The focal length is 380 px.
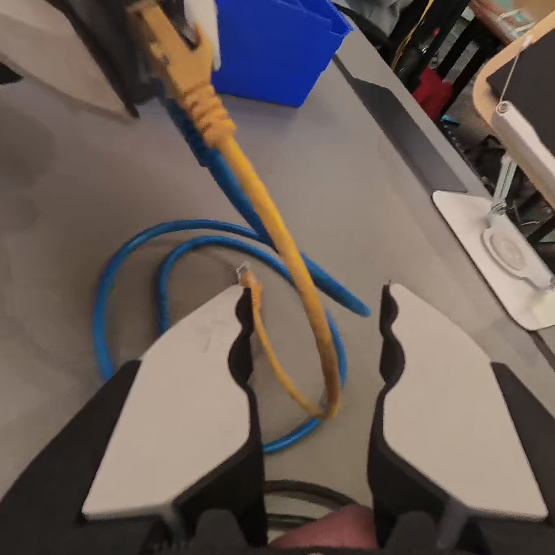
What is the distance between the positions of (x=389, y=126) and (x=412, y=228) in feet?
0.754

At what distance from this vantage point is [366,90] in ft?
2.106

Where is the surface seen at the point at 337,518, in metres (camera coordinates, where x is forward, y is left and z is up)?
(0.157, -0.028, -0.108)

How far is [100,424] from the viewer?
77 millimetres

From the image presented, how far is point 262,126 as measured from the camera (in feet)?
1.440

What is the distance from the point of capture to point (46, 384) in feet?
0.653

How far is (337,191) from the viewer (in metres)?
0.422

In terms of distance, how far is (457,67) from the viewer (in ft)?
11.344

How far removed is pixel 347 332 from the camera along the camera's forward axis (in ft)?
0.981

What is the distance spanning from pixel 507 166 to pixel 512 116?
0.079 metres

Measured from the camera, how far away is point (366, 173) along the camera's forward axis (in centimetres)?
47.6

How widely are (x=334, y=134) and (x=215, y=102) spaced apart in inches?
16.77

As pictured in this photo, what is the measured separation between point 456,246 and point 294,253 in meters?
0.412

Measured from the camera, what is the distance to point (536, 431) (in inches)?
2.60

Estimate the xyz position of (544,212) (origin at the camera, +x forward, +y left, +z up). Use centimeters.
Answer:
(258.3, -194.7, 46.9)

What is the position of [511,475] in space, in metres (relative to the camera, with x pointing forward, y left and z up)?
(0.058, -0.041, -0.034)
